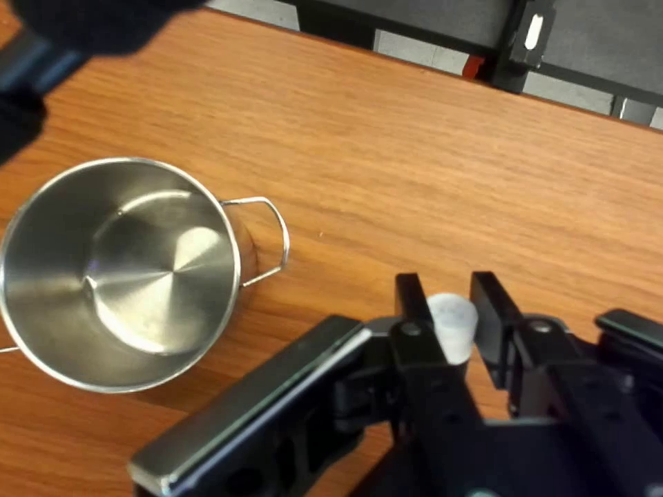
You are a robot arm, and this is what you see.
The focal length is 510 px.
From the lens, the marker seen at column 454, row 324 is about 6.0 inches away.
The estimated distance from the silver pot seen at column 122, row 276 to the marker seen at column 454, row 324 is 7.7 inches.
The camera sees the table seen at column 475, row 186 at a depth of 10.9 inches.
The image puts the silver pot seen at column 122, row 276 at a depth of 11.0 inches.
